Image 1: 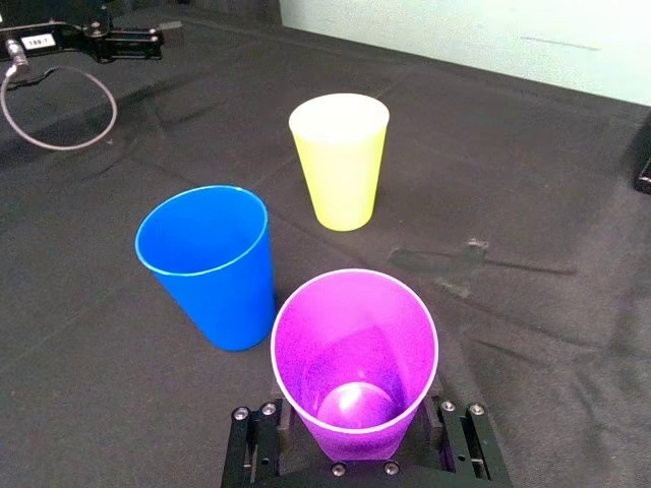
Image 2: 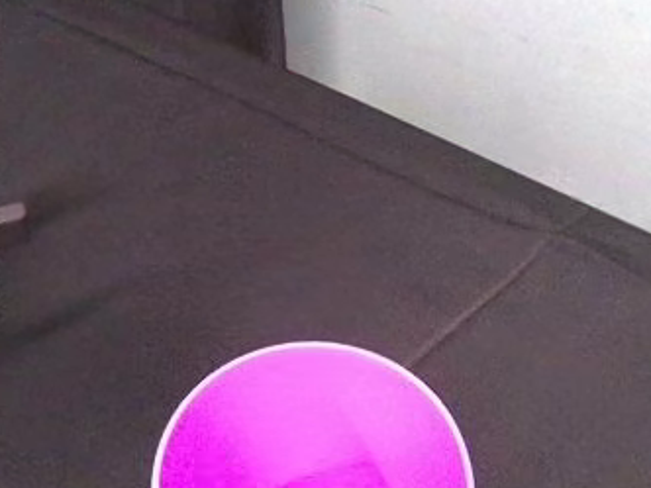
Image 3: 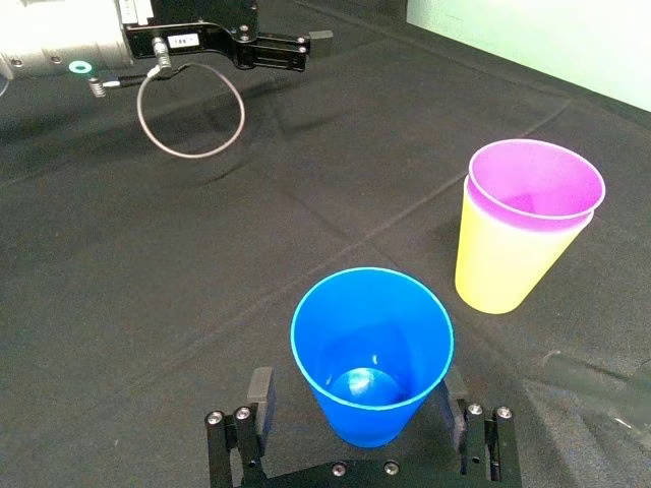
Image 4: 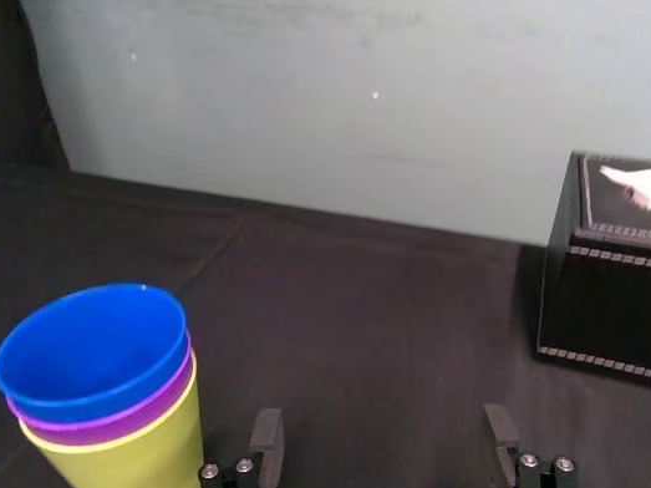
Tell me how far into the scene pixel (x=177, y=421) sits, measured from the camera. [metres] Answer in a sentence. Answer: From the viewpoint of this photo, pixel (x=177, y=421) is 0.182 meters away.
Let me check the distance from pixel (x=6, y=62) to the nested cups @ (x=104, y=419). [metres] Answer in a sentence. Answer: Going straight from pixel (x=6, y=62) to the nested cups @ (x=104, y=419) covers 0.747 meters.
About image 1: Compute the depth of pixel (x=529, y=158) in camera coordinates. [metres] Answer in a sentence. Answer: Pixel (x=529, y=158) sits 0.351 meters from the camera.
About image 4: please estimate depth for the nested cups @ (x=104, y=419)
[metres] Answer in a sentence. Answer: The camera is separated from the nested cups @ (x=104, y=419) by 0.160 meters.
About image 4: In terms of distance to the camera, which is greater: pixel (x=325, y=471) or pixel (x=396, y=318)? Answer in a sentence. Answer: When pixel (x=325, y=471) and pixel (x=396, y=318) are compared by camera distance, the farther is pixel (x=396, y=318).
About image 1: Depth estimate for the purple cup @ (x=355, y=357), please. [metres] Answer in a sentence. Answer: The purple cup @ (x=355, y=357) sits 0.189 meters from the camera.
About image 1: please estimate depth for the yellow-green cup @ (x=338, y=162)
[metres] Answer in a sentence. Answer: The depth of the yellow-green cup @ (x=338, y=162) is 0.249 meters.
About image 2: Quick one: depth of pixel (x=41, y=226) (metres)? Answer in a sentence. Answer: From the lens, pixel (x=41, y=226) is about 0.462 meters away.
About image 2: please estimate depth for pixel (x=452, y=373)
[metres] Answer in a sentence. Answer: Measured from the camera, pixel (x=452, y=373) is 0.365 meters away.
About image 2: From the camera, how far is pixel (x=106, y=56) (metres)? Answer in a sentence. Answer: The range from the camera to pixel (x=106, y=56) is 0.639 meters.
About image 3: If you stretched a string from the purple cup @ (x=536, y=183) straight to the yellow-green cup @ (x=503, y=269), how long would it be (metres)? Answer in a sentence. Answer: The straight-line distance between the purple cup @ (x=536, y=183) and the yellow-green cup @ (x=503, y=269) is 0.056 meters.
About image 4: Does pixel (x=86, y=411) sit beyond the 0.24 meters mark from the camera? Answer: No.
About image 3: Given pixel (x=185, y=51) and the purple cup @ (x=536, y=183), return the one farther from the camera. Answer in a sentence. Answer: Between pixel (x=185, y=51) and the purple cup @ (x=536, y=183), the object deeper in the scene is pixel (x=185, y=51).
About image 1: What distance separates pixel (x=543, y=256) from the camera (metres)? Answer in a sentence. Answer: The z-distance from the camera to pixel (x=543, y=256) is 0.273 meters.
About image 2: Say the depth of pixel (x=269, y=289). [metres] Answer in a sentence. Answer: In camera coordinates, pixel (x=269, y=289) has a depth of 0.413 meters.
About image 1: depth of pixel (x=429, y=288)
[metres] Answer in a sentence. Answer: Looking through the camera, pixel (x=429, y=288) is about 0.260 meters away.
